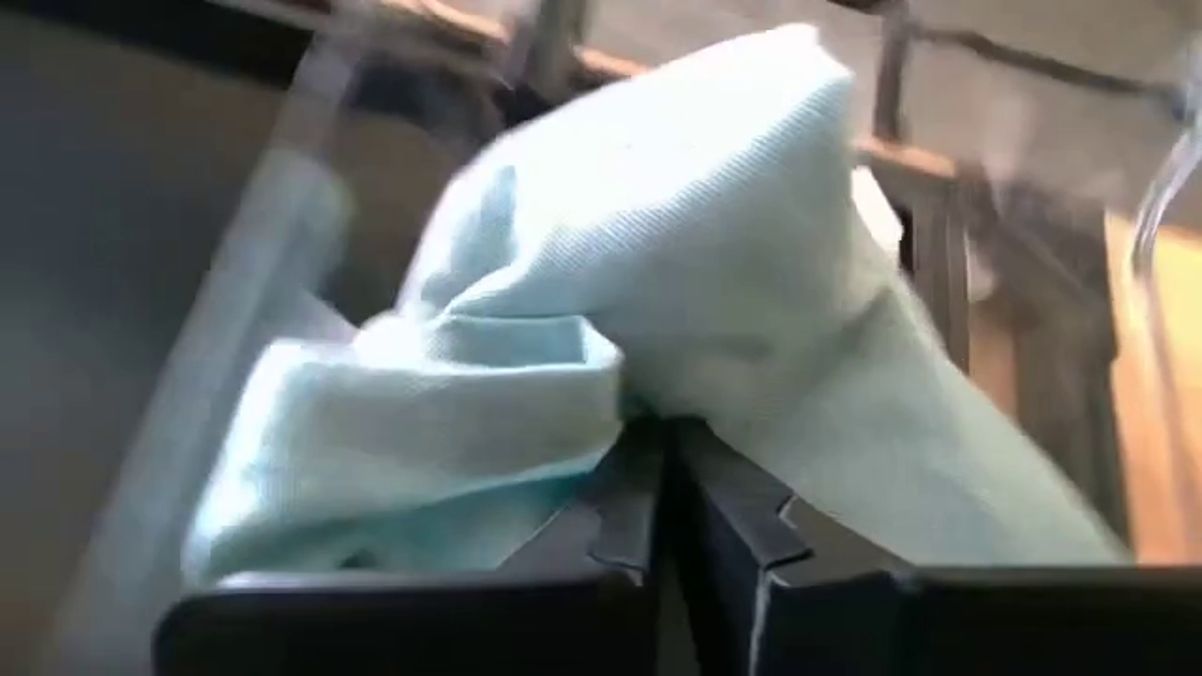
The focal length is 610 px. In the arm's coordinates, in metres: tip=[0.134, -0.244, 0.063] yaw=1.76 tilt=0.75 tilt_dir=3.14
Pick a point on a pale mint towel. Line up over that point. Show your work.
Pale mint towel: at (620, 384)
Spot straight below the gripper: (606, 493)
Error right in the image ≈ -0.012 m (measured parallel to the ground, though from here the point appears right of the landing spot)
Error up in the image ≈ 0.006 m
Image right, in the arm's axes = (cos(yaw), sin(yaw)) = (cos(1.76), sin(1.76)) = (-0.188, 0.982)
Image up, in the arm's axes = (-sin(yaw), cos(yaw)) = (-0.982, -0.188)
Move = error right × image right + error up × image up = -0.012 × (-0.188, 0.982) + 0.006 × (-0.982, -0.188) = (-0.004, -0.013) m
New position = tip + move = (0.134, -0.244) + (-0.004, -0.013) = (0.130, -0.257) m
Distance to move = √((-0.004)² + (-0.013)²) = 0.014 m
Already lined up (within 0.02 m)? 0.014 < 0.02, so yes
